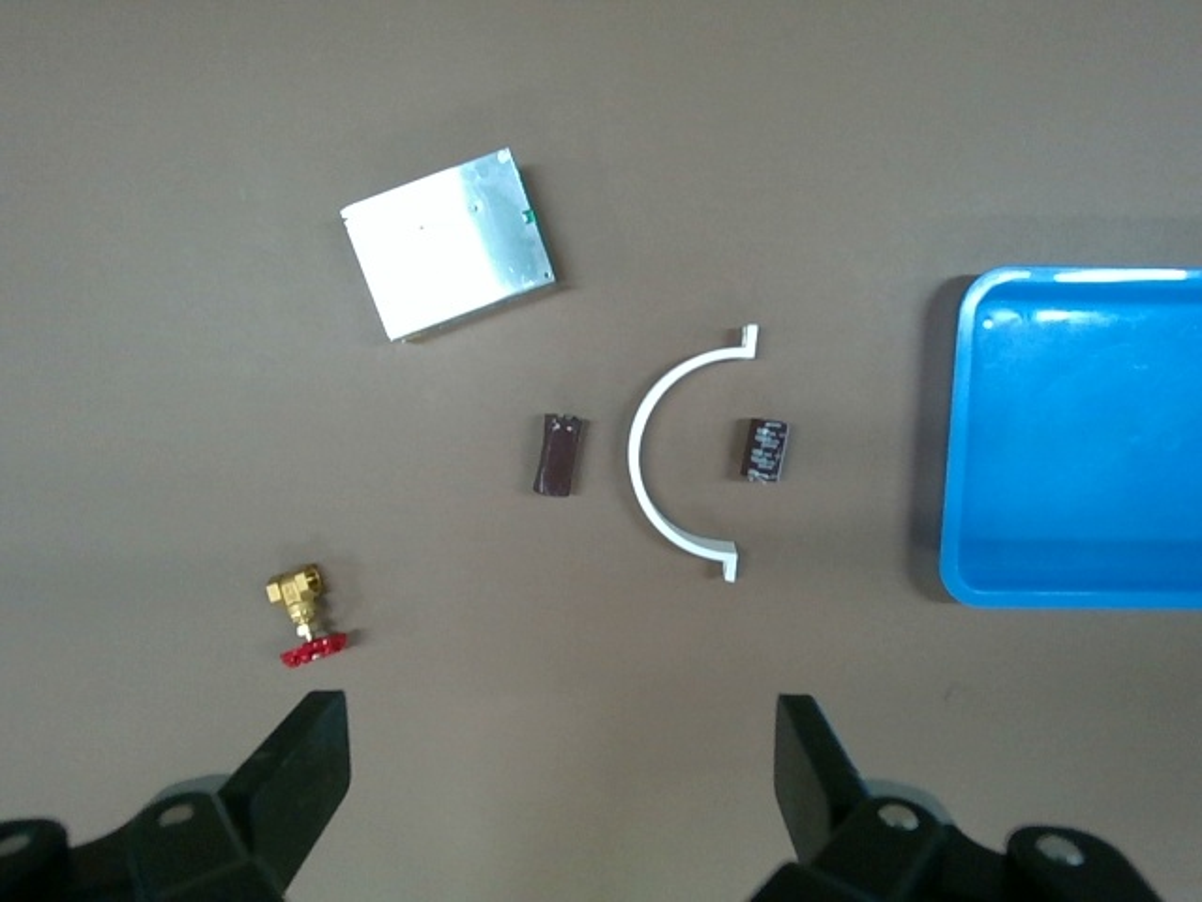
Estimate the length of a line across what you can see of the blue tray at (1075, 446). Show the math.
Real span ≈ 26.0 cm
Edge pixels: (1071, 269), (1071, 606)
Span in pixels = 606 - 269 = 337 px
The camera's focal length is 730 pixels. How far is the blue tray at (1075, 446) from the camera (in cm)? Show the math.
Distance = focal length · real span / span in pixels = 730 · 26.0 / 337 = 56.3 cm
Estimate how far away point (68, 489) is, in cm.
58.4
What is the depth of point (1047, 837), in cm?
9.8
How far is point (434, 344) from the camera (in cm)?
57.2
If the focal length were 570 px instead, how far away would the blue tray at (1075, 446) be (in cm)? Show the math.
Distance = focal length · real span / span in pixels = 570 · 26.0 / 337 = 44.0 cm
